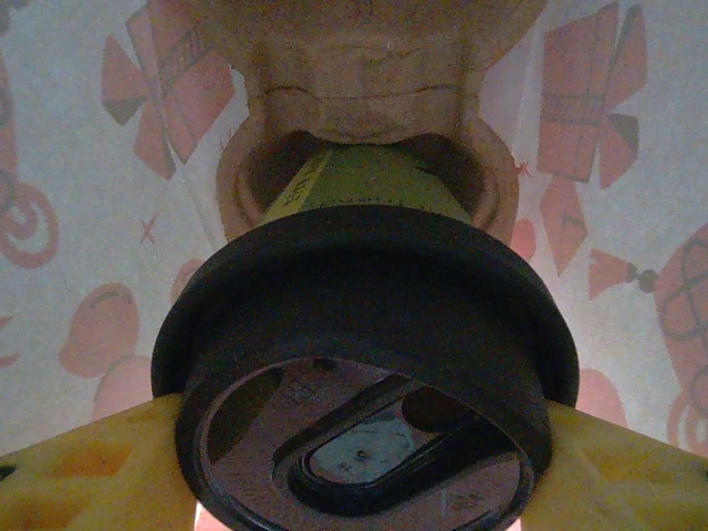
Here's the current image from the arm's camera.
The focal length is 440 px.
[request] In the actual world, the takeout coffee at [365, 300] is how far from the brown pulp holder at [354, 66]?
[reply] 9.2 cm
[request] How far apart, point to point, are pixel [501, 388] and pixel [284, 493]?
[reply] 5.0 cm
[request] Would you say the brown pulp holder at [354, 66] lies more than 6.4 cm from where the camera is? True or false?
[reply] true
[request] Can you tell how far the takeout coffee at [365, 300] is from the camera?
[reply] 6.8 cm
[request] Depth estimate for pixel [501, 388], please.
[reply] 6.6 cm
[request] What's the depth to pixel [551, 349]?
[reply] 8.3 cm
